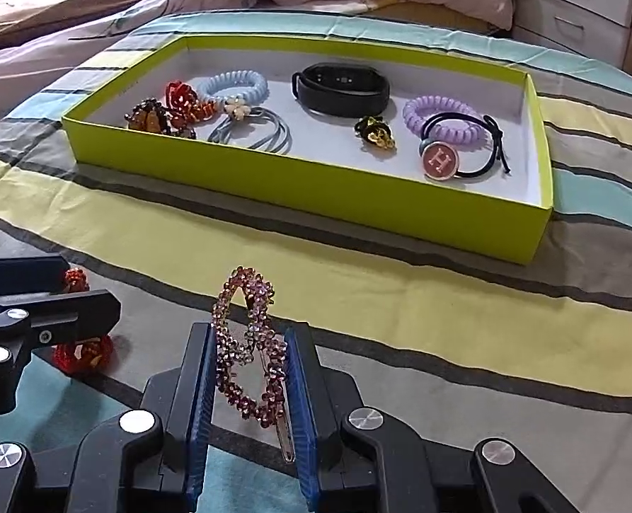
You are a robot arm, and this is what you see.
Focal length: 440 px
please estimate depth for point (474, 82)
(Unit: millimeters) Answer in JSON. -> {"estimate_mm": 275}
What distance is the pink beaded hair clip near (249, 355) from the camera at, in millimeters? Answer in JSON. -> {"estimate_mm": 128}
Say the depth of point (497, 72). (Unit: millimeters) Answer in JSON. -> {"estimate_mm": 266}
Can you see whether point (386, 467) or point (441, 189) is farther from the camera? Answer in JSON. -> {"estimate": "point (441, 189)"}
